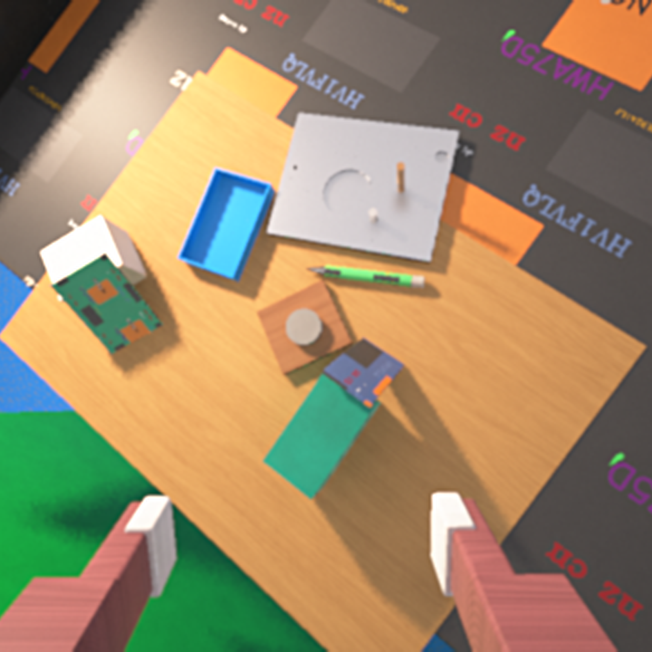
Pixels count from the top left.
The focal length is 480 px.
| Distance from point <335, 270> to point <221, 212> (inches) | 6 inches |
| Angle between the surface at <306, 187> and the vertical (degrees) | 90° |
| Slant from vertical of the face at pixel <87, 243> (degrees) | 90° |
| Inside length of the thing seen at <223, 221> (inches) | 4 inches |
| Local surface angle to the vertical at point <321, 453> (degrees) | 90° |
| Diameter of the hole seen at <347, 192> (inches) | 2 inches |
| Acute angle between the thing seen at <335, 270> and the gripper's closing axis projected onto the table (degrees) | 11° |
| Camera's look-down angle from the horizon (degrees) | 77° |
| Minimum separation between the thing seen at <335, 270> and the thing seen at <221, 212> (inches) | 3 inches |
